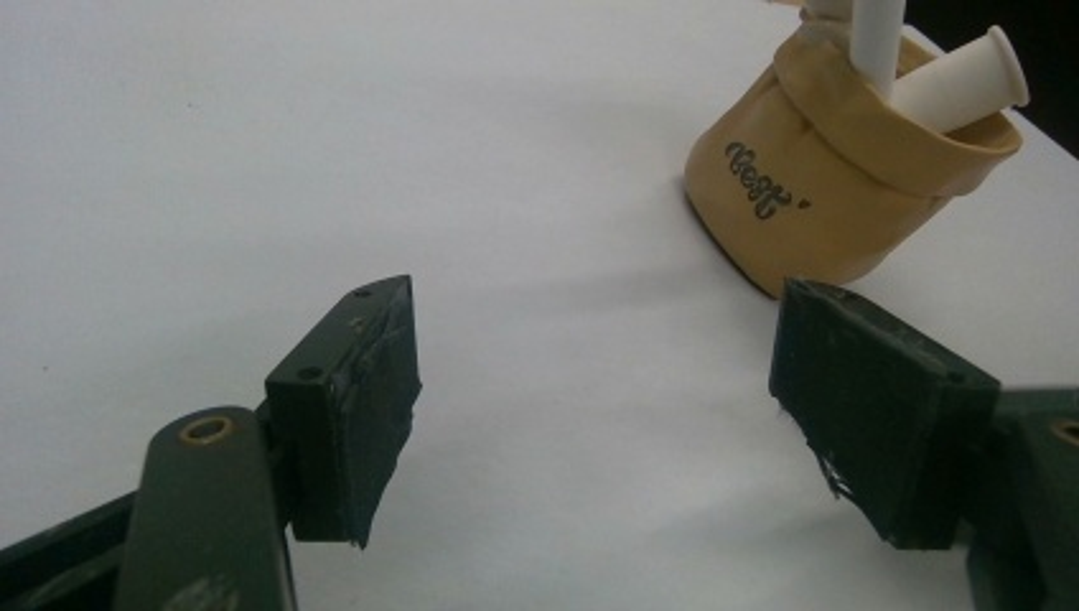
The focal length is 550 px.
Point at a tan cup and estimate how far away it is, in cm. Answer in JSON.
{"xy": [818, 174], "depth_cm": 17.6}
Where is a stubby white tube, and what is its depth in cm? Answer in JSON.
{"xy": [968, 82], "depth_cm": 17.1}
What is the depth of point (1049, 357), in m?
0.249
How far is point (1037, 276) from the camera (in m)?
0.294
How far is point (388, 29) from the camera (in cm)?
24.3
